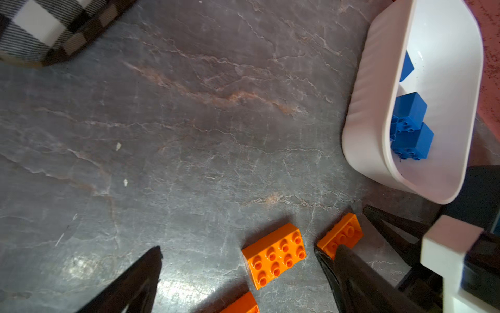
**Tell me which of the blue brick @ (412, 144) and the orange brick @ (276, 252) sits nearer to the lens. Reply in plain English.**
Comparing how far the blue brick @ (412, 144) and the orange brick @ (276, 252) are from the camera, the nearer is the orange brick.

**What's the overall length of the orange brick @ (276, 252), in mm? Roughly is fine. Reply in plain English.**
Judging from the image, the orange brick @ (276, 252) is about 62 mm long.

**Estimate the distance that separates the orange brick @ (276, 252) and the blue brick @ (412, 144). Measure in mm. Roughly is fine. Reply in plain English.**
A string stretched from the orange brick @ (276, 252) to the blue brick @ (412, 144) would measure 237 mm.

